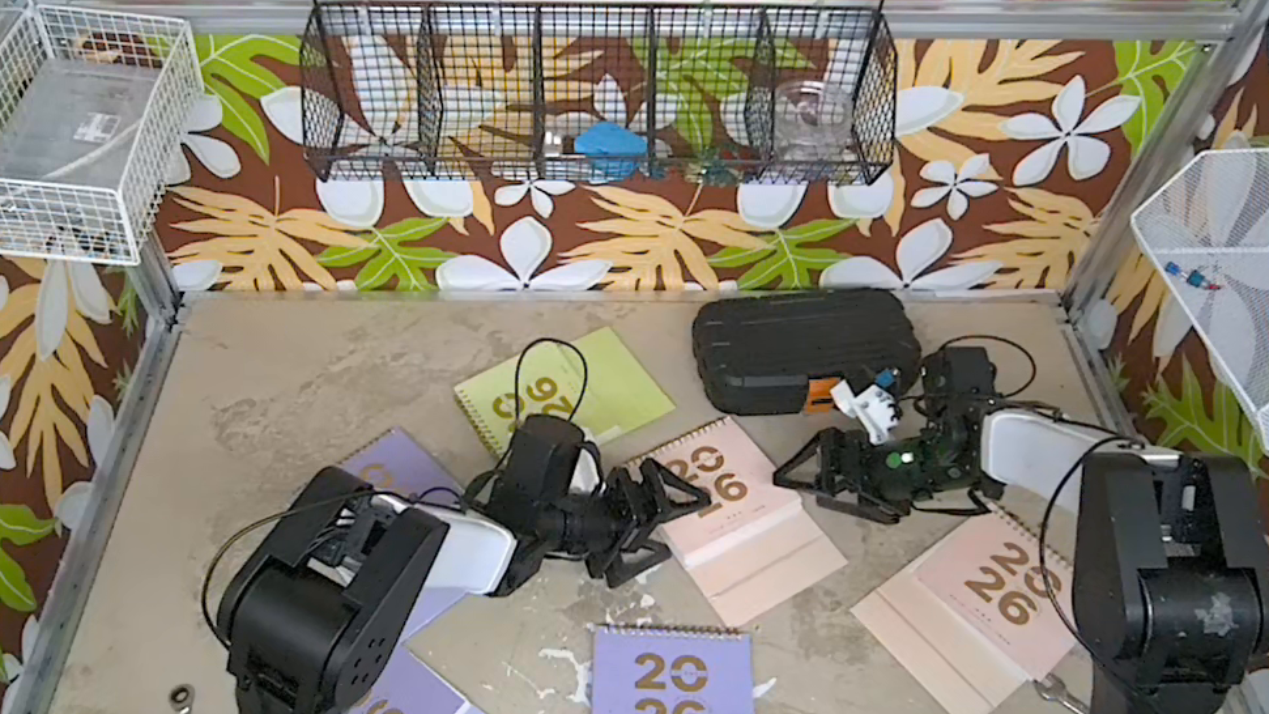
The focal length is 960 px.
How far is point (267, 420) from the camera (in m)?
1.115
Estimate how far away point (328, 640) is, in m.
0.552
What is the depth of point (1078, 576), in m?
0.607
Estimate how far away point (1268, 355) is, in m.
0.937
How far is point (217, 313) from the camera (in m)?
1.250
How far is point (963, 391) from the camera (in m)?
0.875
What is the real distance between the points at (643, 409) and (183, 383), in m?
0.555
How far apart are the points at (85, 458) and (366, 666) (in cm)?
69.4
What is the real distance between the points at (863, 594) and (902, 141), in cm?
51.7
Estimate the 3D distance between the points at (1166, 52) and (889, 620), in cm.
66.4
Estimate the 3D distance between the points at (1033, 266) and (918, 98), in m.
0.330
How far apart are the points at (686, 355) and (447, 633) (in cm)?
44.6
